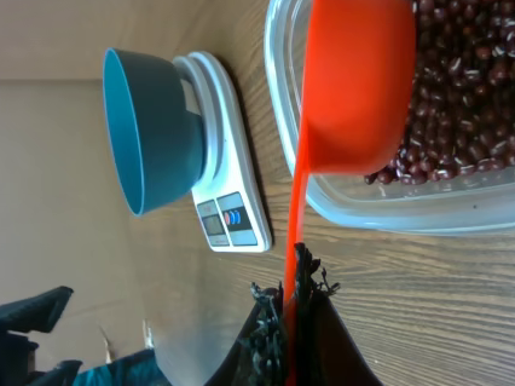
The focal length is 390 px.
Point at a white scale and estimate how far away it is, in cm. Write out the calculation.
Position in the image: (226, 193)
Edge pixels: (192, 54), (240, 250)
Span in pixels = √((240 - 192)² + (250 - 54)²) = 202 px
Physical span ≈ 20.6 cm
Depth = focal length × physical span / span in pixels = 390 × 20.6 / 202 = 39.8 cm
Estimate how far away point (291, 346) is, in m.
0.068
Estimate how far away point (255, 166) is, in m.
0.385
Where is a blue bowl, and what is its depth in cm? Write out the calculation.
Position in the image: (156, 131)
Edge pixels: (140, 53), (170, 202)
Span in pixels = √((170 - 140)² + (202 - 53)²) = 152 px
Physical span ≈ 13.9 cm
Depth = focal length × physical span / span in pixels = 390 × 13.9 / 152 = 35.7 cm
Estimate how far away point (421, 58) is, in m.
0.164
